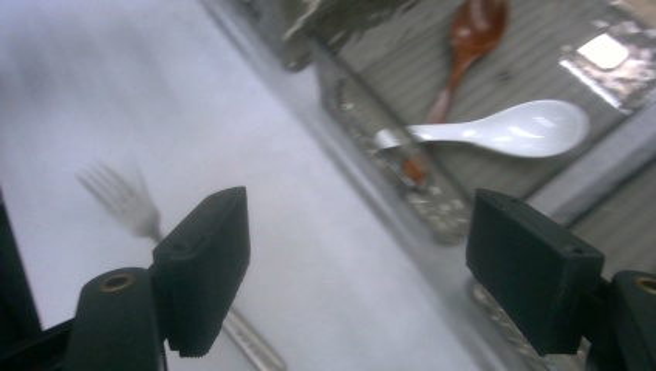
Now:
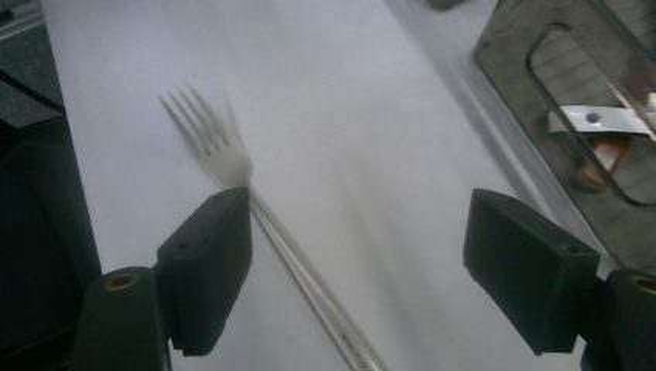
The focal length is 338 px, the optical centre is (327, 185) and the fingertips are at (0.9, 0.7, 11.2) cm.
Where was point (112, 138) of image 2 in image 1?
[43, 212]
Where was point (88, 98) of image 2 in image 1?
[22, 183]
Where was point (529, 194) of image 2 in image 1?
[373, 198]
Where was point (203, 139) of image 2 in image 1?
[118, 202]
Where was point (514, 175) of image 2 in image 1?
[359, 186]
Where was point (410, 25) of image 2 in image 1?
[273, 86]
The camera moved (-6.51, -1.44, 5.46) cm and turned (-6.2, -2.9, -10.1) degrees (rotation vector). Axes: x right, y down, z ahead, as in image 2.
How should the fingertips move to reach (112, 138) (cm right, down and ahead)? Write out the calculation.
Same point in image 1: (43, 212)
Lens distortion: small
Without the rotation = (43, 212) rotated by (6.2, 2.9, 10.1) degrees = (72, 128)
Shift in x = 72 - 112 = -40 px
Pixels from centre = 72 - 327 = -255 px
Depth = (focal length * move right - pixels from centre * move ahead) / shift = (338 * (-6.51) - (-255) * 5.46) / (-40) = (-2200.38 - (-1392.3)) / (-40) = -808.08 / (-40) = 20.2 cm
Right of the camera: about -13.0 cm
Down from the camera: about -2.9 cm
From the fingertips = (right, down, depth) - fingertips = (-13.0, -2.9, 20.2) - (0.9, 0.7, 11.2) = (-13.9, -3.6, 9.0) cm
Between the fingers? no
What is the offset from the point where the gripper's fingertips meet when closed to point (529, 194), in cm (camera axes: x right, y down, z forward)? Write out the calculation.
Same point in image 1: (373, 198)
Lens distortion: small
Without the rotation = (373, 198) rotated by (6.2, 2.9, 10.1) degrees = (391, 171)
Shift in x = 391 - 529 = -138 px
Pixels from centre = 391 - 327 = 64 px
Depth = (focal length * move right - pixels from centre * move ahead) / shift = (338 * (-6.51) - 64 * 5.46) / (-138) = (-2200.38 - 349.44) / (-138) = -2549.82 / (-138) = 18.5 cm
Right of the camera = (x - centre x) * depth / focal length = (529 - 327) * 18.5 / 338 = 11.1 cm
Down from the camera = (y - centre y) * depth / focal length = (194 - 185) * 18.5 / 338 = 0.5 cm
From the fingertips = (right, down, depth) - fingertips = (11.1, 0.5, 18.5) - (0.9, 0.7, 11.2) = (10.2, -0.2, 7.3) cm
Between the fingers? no
